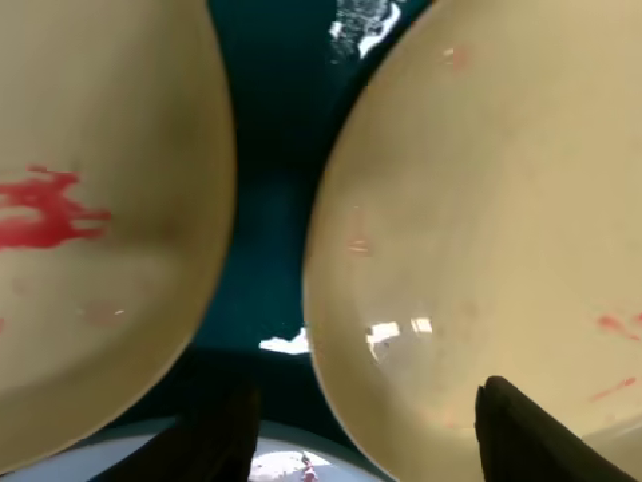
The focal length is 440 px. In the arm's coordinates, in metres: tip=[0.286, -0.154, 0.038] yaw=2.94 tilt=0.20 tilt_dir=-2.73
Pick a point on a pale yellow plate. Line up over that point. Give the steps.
Pale yellow plate: at (553, 240)
Where the gripper would land: (346, 313)
Offset right in the image ≈ 0.067 m
Offset up in the image ≈ 0.019 m
Image right, in the arm's axes = (cos(yaw), sin(yaw)) = (cos(2.94), sin(2.94)) = (-0.980, 0.200)
Image up, in the arm's axes = (-sin(yaw), cos(yaw)) = (-0.200, -0.980)
Move = offset right * image right + offset up * image up = 0.067 * (-0.980, 0.200) + 0.019 * (-0.200, -0.980) = (-0.069, -0.005) m
Target = tip + move = (0.286, -0.154) + (-0.069, -0.005) = (0.217, -0.159) m
Distance to move = sqrt((-0.069)^2 + (-0.005)^2) = 0.069 m
Lined up before the move (within 0.02 m)? 0.069 >= 0.02, so no
